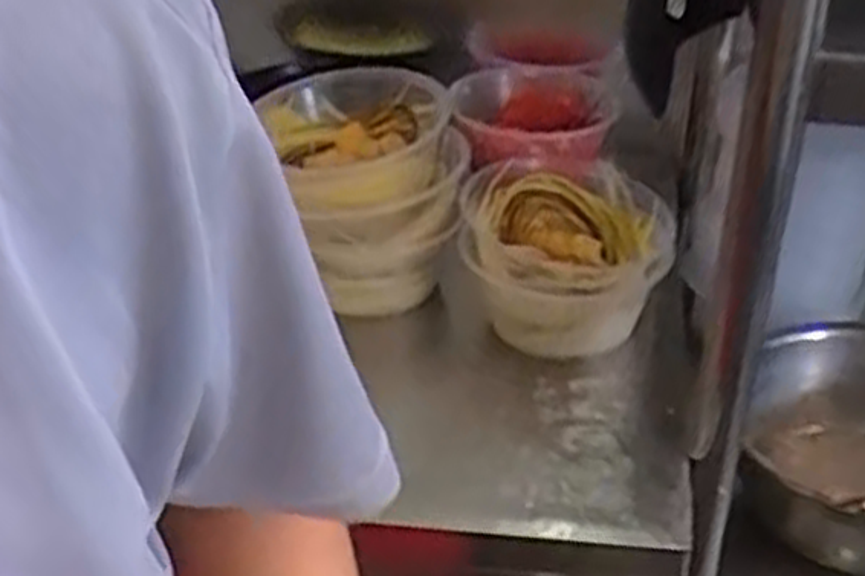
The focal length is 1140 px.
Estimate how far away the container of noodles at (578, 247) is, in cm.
91.1
